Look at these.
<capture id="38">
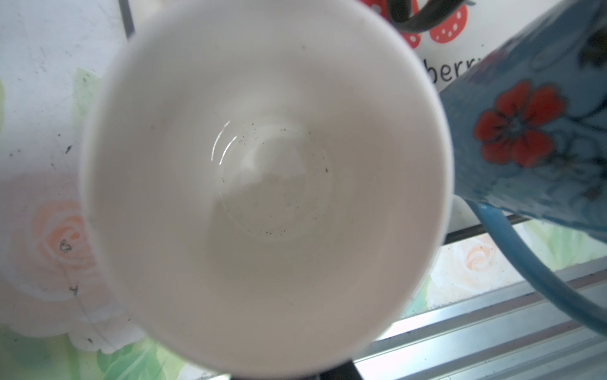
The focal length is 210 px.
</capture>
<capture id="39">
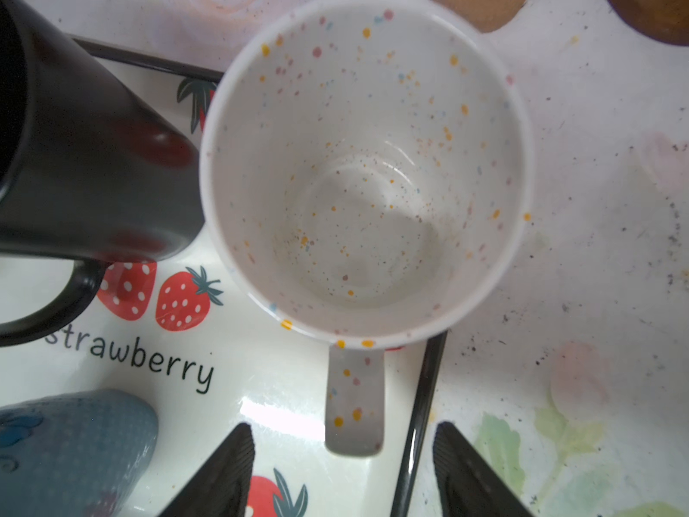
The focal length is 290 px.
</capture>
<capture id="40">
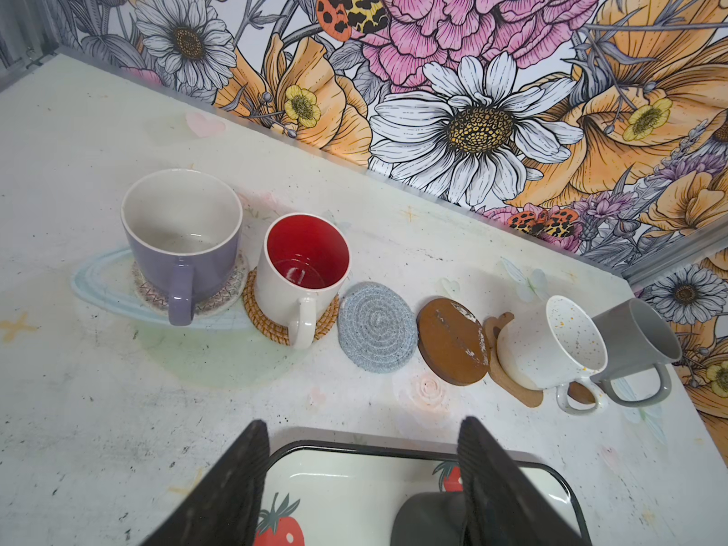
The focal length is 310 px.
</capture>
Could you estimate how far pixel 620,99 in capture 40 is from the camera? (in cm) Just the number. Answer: 45.3
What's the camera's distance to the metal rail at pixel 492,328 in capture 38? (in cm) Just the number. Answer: 16.4
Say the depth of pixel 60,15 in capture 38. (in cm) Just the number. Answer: 12.5
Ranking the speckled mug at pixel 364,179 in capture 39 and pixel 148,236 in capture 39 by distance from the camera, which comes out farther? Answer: speckled mug at pixel 364,179 in capture 39
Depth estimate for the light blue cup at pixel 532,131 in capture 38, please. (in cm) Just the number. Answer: 6.6
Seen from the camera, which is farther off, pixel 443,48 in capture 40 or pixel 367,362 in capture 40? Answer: pixel 443,48 in capture 40
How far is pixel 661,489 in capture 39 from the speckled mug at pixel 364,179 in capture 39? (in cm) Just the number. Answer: 23.7
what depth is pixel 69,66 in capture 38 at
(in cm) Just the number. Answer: 12.6
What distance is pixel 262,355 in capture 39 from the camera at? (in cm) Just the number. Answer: 17.0
